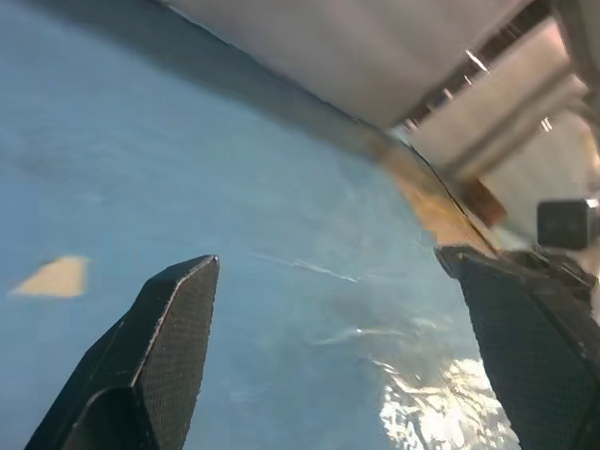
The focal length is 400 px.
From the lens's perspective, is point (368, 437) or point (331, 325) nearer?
point (368, 437)

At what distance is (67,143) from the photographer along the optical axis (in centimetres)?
25.1

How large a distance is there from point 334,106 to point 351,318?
61.9cm

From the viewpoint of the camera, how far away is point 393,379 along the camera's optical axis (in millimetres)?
306

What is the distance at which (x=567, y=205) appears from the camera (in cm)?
30.5

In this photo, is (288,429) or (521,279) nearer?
(521,279)

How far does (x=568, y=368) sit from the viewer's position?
64 mm

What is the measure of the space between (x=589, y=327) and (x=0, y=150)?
26.9cm

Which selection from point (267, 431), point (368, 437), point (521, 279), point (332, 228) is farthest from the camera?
point (332, 228)

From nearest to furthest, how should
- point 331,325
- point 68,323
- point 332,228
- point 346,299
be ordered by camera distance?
point 68,323, point 331,325, point 346,299, point 332,228

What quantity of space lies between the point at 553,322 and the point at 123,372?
0.240 feet

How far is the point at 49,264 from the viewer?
18.5 cm

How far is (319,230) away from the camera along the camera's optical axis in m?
0.406

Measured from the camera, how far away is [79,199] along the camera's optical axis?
0.740 feet

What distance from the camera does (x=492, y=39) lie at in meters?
0.782

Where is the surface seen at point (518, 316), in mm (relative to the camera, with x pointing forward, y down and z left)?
(77, 18, -44)

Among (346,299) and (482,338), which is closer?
(482,338)

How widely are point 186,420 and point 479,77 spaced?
1.061 meters

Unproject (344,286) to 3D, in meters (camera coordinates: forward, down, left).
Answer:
(0.358, 0.057, -0.042)

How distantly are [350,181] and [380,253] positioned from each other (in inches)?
6.22

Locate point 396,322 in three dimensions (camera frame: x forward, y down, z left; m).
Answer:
(0.376, 0.095, -0.094)

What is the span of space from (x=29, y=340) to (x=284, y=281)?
17.7 centimetres

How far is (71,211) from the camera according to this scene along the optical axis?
0.216 metres
